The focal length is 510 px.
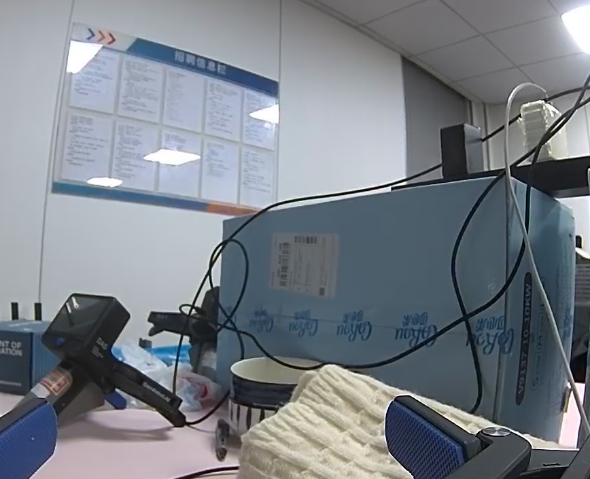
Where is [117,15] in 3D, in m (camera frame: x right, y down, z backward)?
(-0.809, -1.083, -2.150)

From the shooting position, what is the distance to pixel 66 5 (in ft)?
6.492

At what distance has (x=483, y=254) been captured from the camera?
1.379ft

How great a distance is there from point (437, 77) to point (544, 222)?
150.29 inches

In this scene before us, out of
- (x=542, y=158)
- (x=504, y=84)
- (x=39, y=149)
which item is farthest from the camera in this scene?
(x=504, y=84)

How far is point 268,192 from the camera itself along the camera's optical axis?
2.678m

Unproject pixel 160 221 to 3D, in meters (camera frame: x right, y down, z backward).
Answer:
(-0.606, -0.087, -2.254)

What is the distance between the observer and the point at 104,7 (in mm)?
2103

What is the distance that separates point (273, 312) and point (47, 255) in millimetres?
1567

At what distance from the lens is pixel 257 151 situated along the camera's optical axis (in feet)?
8.682

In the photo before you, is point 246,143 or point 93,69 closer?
point 93,69

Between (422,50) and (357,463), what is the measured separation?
3700mm

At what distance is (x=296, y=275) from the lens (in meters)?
0.628

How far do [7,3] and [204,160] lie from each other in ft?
3.971

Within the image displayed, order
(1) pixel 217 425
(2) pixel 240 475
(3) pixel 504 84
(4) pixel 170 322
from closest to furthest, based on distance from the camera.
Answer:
(2) pixel 240 475
(1) pixel 217 425
(4) pixel 170 322
(3) pixel 504 84

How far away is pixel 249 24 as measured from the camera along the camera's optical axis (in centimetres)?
266.9

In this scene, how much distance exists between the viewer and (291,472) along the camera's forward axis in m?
0.277

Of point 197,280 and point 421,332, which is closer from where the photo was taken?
point 421,332

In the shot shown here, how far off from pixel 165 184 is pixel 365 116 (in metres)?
1.537

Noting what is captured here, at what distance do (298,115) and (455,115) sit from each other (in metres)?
1.811

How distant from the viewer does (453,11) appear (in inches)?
115.49

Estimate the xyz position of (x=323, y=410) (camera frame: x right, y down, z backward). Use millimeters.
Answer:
(20, 111, -320)

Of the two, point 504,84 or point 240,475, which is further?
point 504,84
